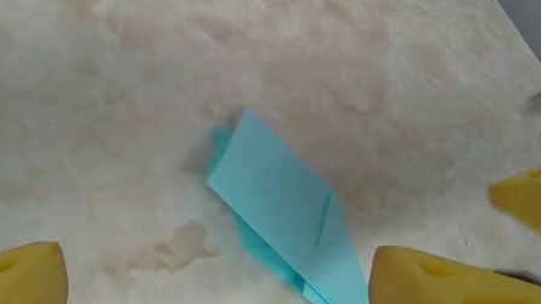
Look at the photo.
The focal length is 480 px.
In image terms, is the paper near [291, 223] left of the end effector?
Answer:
No
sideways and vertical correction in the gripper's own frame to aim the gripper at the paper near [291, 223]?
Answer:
53 millimetres to the right; 163 millimetres down
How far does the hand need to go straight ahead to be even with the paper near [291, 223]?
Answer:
200 millimetres
